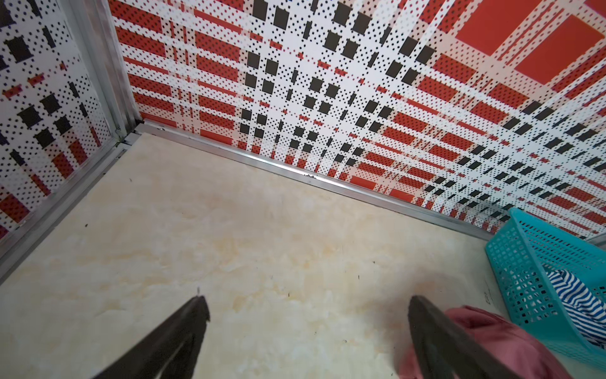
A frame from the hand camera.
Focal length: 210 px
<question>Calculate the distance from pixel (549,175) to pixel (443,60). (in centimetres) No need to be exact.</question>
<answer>40</answer>
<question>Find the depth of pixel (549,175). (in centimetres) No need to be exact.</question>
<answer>48</answer>
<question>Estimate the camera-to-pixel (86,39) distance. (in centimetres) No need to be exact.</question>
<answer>30</answer>
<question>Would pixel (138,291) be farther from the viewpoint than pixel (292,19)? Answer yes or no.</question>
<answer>No.</answer>
